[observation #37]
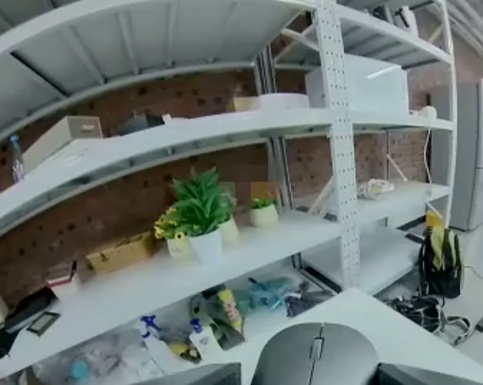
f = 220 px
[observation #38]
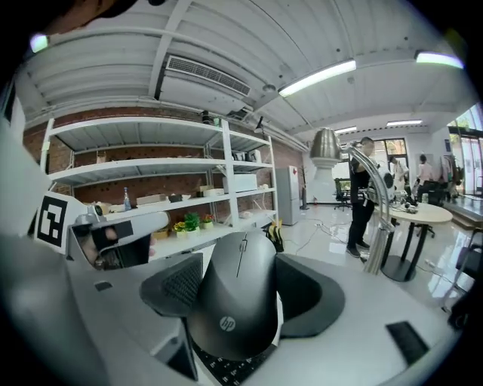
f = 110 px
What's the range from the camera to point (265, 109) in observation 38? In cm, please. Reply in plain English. Along the camera's viewing axis, point (265, 109) in observation 38 is 243.2 centimetres out.
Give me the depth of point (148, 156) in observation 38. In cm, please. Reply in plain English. The distance between the lens and point (148, 156) in observation 38 is 133.6 centimetres.
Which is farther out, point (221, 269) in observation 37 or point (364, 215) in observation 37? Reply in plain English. For point (221, 269) in observation 37 versus point (364, 215) in observation 37, the deeper object is point (364, 215) in observation 37.
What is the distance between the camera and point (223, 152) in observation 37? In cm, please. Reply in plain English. Seen from the camera, point (223, 152) in observation 37 lies at a depth of 135.0 centimetres.
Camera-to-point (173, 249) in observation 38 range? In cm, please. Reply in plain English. Seen from the camera, point (173, 249) in observation 38 lies at a depth of 100.0 centimetres.
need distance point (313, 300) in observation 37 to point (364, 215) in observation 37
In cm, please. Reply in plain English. The Euclidean distance from point (313, 300) in observation 37 to point (364, 215) in observation 37 measures 49.7 centimetres.
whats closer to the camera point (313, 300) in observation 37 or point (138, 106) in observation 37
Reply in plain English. Of point (313, 300) in observation 37 and point (138, 106) in observation 37, the lower depth value goes to point (313, 300) in observation 37.
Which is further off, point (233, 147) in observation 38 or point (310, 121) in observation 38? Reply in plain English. Of point (233, 147) in observation 38 and point (310, 121) in observation 38, the more remote from the camera is point (310, 121) in observation 38.
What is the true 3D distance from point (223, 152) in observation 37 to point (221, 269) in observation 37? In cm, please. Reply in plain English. The Euclidean distance from point (223, 152) in observation 37 to point (221, 269) in observation 37 measures 81.5 centimetres.
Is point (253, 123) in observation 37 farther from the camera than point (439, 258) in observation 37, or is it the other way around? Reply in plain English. Between point (439, 258) in observation 37 and point (253, 123) in observation 37, the one that lies farther from the camera is point (439, 258) in observation 37.
